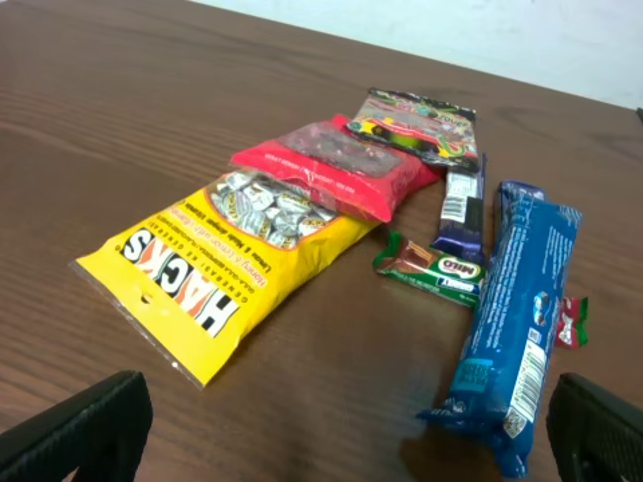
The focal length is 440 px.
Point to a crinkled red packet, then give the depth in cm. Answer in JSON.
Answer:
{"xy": [331, 169], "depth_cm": 27.8}

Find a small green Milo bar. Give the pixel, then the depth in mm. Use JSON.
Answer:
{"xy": [430, 268], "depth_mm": 280}

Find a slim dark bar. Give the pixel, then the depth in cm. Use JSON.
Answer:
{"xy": [460, 208], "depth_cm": 32.3}

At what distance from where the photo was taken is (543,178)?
39.7cm

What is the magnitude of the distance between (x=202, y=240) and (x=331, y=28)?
0.455 m

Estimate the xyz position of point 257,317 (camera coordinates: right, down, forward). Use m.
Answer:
(-0.035, 0.043, 0.244)

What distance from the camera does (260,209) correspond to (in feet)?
0.911

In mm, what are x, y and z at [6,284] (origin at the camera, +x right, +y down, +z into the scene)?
(-185, 26, 264)

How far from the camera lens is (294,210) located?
0.922 ft

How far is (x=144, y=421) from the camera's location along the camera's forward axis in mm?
97

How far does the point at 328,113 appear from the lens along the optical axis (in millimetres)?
437

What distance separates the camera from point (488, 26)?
0.539 meters

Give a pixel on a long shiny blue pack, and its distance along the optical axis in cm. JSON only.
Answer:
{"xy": [519, 322], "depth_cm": 21.7}

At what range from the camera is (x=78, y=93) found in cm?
41.5

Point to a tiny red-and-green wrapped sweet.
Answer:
(569,319)

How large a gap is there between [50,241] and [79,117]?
151 millimetres

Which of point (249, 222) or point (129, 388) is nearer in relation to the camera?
point (129, 388)

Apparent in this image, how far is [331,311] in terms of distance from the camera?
10.69 inches

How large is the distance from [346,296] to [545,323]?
0.118m

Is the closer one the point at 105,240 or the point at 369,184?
the point at 369,184

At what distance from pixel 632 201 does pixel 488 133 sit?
0.492ft

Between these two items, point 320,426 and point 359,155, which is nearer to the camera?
point 320,426
